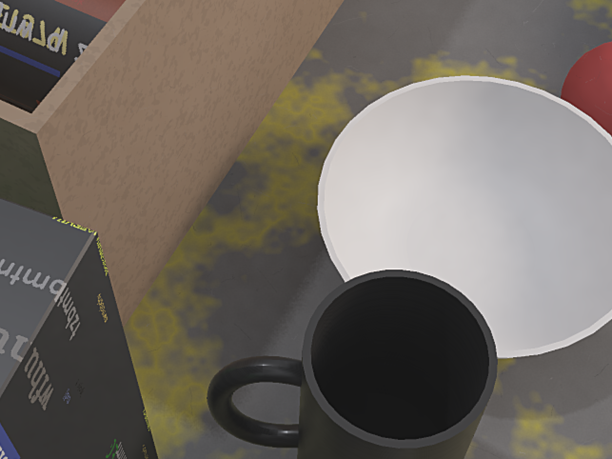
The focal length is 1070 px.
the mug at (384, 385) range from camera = 48 centimeters
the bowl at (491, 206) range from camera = 54 centimeters
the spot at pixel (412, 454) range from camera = 37 centimeters
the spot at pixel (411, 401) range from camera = 48 centimeters
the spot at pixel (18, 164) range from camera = 38 centimeters
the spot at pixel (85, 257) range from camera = 28 centimeters
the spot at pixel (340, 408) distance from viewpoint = 48 centimeters
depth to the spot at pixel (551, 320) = 50 centimeters
